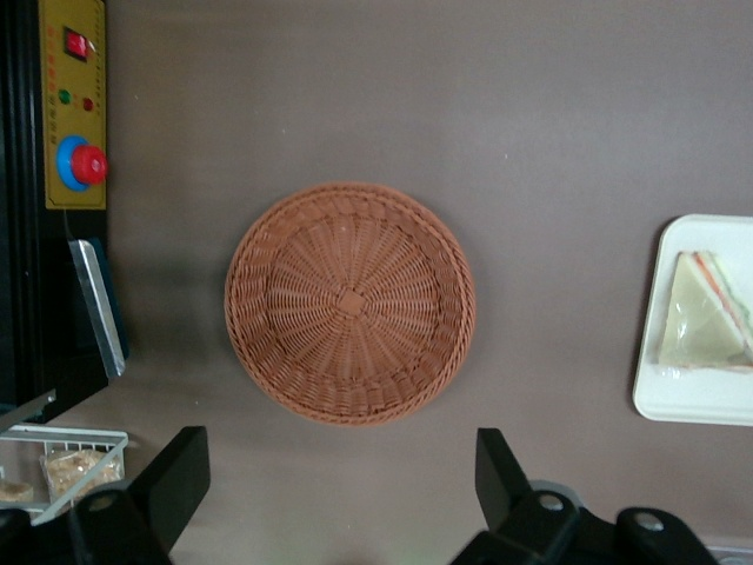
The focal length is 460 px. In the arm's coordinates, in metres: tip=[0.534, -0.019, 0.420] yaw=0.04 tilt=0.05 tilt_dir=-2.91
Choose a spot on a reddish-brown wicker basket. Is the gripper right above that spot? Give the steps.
Reddish-brown wicker basket: at (351, 299)
Where the gripper would land: (385, 273)
Offset right in the image ~ -0.042 m
Offset up in the image ~ -0.033 m
Image right, in the arm's axes = (cos(yaw), sin(yaw)) = (cos(0.04), sin(0.04)) = (0.999, 0.040)
Image up, in the arm's axes = (-sin(yaw), cos(yaw)) = (-0.040, 0.999)
Move = offset right * image right + offset up * image up = -0.042 * (0.999, 0.040) + (-0.033) * (-0.040, 0.999) = (-0.041, -0.035) m
Target = tip + move = (0.534, -0.019) + (-0.041, -0.035) = (0.493, -0.054) m
Length of the move = sqrt((-0.041)**2 + (-0.035)**2) = 0.054 m
Lined up (within 0.02 m)? 0.054 >= 0.02, so no
